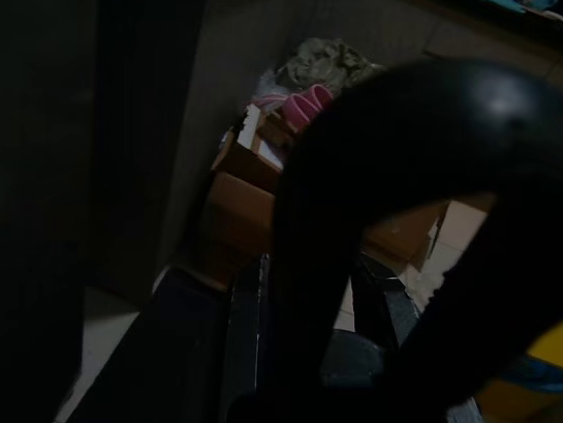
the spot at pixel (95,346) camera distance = 88.8cm
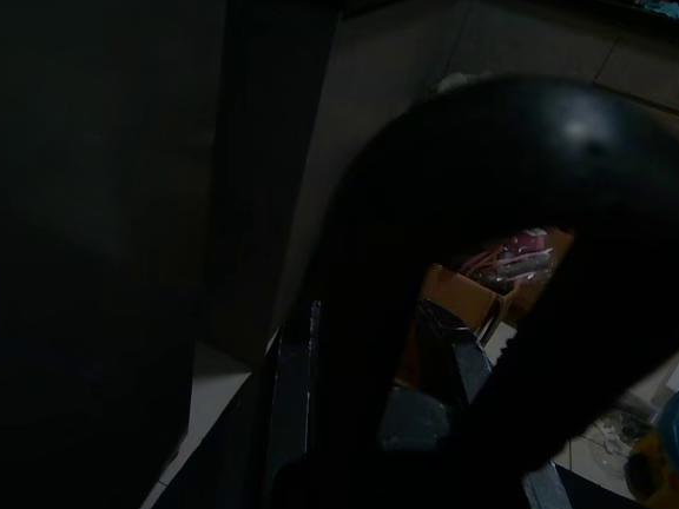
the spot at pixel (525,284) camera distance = 96.7cm
